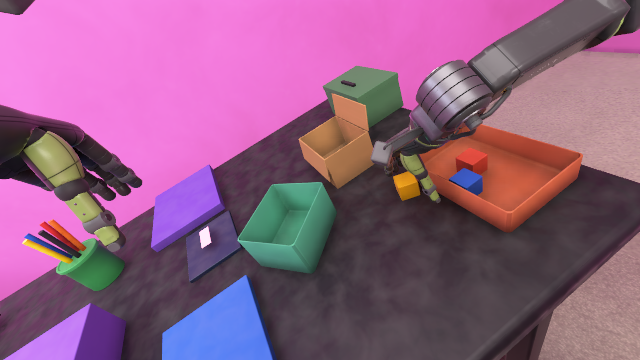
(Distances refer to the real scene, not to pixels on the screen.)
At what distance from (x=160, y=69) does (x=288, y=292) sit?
960 millimetres

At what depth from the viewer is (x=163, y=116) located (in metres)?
1.071

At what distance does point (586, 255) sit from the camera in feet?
1.169

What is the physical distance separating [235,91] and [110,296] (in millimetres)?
832

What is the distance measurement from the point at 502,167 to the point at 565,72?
2012mm

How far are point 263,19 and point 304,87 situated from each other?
32.0cm

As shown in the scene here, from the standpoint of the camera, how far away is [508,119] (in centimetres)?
171.7

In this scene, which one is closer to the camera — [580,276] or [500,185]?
[580,276]

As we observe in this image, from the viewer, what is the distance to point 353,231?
53.1 centimetres

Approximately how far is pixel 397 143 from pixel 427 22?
1.397 metres

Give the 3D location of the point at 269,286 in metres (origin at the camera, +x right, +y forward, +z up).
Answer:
(-0.095, 0.510, -0.200)

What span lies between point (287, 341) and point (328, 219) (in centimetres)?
22.2

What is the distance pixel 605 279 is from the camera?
3.117 ft

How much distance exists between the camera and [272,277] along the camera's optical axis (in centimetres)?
52.3

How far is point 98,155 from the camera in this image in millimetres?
290

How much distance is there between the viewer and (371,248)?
1.598ft

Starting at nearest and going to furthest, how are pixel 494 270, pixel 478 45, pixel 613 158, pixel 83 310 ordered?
1. pixel 494 270
2. pixel 83 310
3. pixel 613 158
4. pixel 478 45

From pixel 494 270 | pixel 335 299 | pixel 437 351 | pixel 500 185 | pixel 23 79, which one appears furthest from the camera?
pixel 23 79

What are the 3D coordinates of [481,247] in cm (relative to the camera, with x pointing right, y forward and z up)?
(24.7, 41.5, -10.3)

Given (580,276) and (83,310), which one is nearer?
(580,276)

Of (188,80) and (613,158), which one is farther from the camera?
(613,158)

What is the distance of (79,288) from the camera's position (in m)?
0.745

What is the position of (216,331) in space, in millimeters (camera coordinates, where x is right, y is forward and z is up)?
(-176, 461, -257)
